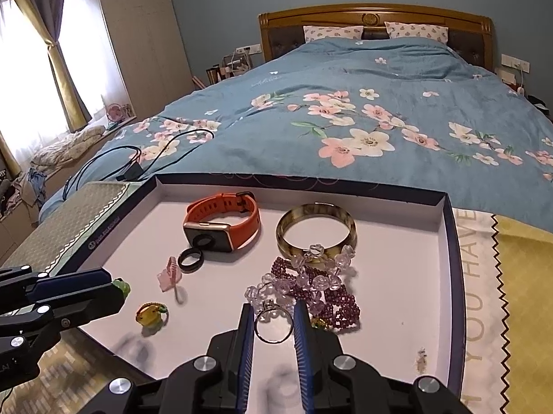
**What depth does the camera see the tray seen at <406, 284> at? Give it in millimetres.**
Approx. 167 mm

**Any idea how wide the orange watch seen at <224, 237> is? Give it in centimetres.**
Approx. 6.2 cm

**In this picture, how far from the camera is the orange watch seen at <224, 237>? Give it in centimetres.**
Approx. 20.7 cm

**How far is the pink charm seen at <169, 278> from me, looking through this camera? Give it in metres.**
Approx. 0.202 m

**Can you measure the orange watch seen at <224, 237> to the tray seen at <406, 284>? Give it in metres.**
Approx. 0.135 m

